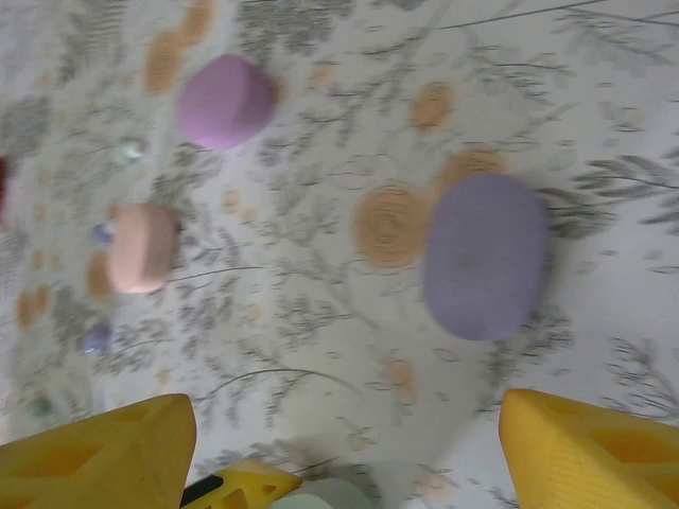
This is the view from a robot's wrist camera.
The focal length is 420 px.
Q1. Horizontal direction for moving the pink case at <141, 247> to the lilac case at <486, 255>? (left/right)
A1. right

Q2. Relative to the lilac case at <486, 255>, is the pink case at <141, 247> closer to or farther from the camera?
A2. farther

